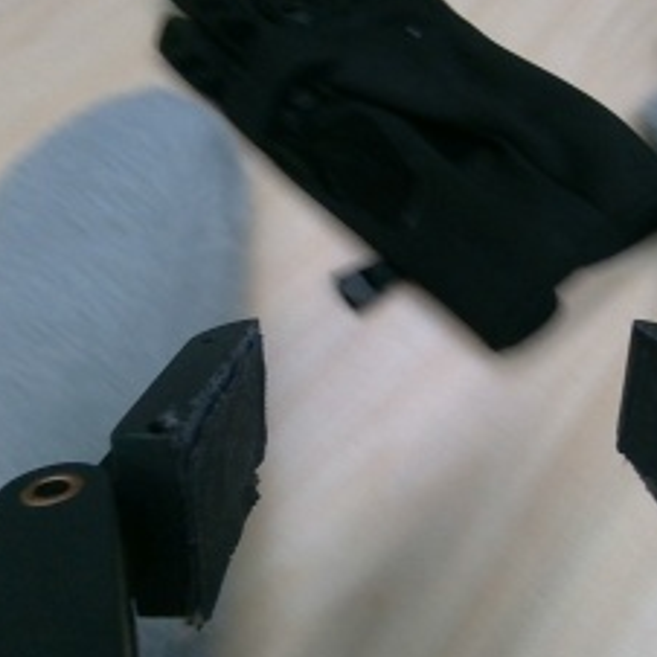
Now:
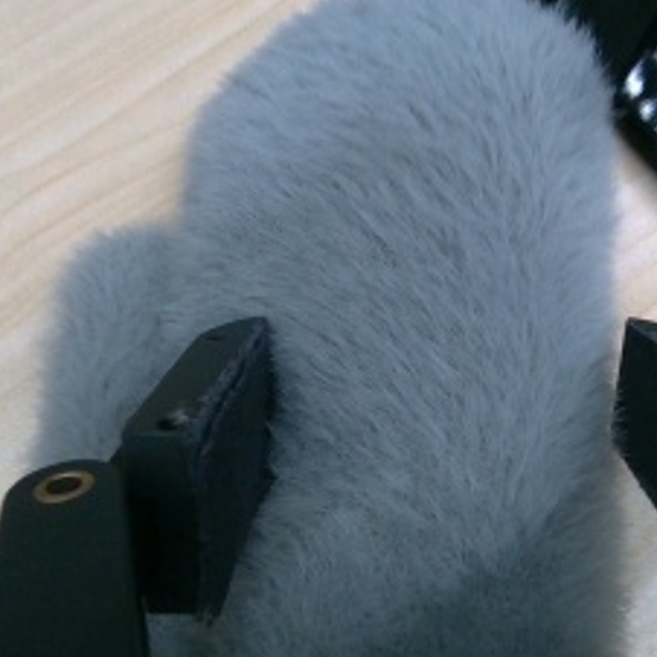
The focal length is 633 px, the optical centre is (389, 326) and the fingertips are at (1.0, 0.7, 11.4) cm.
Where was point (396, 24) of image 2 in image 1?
[110, 125]
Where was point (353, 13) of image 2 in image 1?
[86, 120]
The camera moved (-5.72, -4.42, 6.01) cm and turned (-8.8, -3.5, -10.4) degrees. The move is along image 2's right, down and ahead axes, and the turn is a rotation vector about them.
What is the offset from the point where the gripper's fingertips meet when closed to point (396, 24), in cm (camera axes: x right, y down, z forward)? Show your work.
Match in image 1: (110, 125)
Lens distortion: small
Without the rotation = (110, 125) rotated by (8.8, 3.5, 10.4) degrees = (189, -29)
Parallax in x = 189 - 396 = -207 px
Pixels from centre = 189 - 389 = -200 px
Depth = (focal length * move right - pixels from centre * move ahead) / parallax = (633 * (-5.72) - (-200) * 6.01) / (-207) = (-3620.76 - (-1202)) / (-207) = -2418.76 / (-207) = 11.7 cm
Right of the camera = (x - centre x) * depth / focal length = (396 - 389) * 11.7 / 633 = 0.1 cm
Down from the camera = (y - centre y) * depth / focal length = (24 - 326) * 11.7 / 633 = -5.6 cm
From the fingertips = (right, down, depth) - fingertips = (0.1, -5.6, 11.7) - (1.0, 0.7, 11.4) = (-0.9, -6.3, 0.3) cm
Between the fingers? no
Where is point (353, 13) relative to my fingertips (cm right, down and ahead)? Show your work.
Match in image 1: (86, 120)
Lens distortion: small
Without the rotation = (86, 120) rotated by (8.8, 3.5, 10.4) degrees = (165, -38)
Parallax in x = 165 - 353 = -188 px
Pixels from centre = 165 - 389 = -224 px
Depth = (focal length * move right - pixels from centre * move ahead) / parallax = (633 * (-5.72) - (-224) * 6.01) / (-188) = (-3620.76 - (-1346.24)) / (-188) = -2274.52 / (-188) = 12.1 cm
Right of the camera = (x - centre x) * depth / focal length = (353 - 389) * 12.1 / 633 = -0.7 cm
Down from the camera = (y - centre y) * depth / focal length = (13 - 326) * 12.1 / 633 = -6.0 cm
From the fingertips = (right, down, depth) - fingertips = (-0.7, -6.0, 12.1) - (1.0, 0.7, 11.4) = (-1.7, -6.7, 0.7) cm
Between the fingers? no
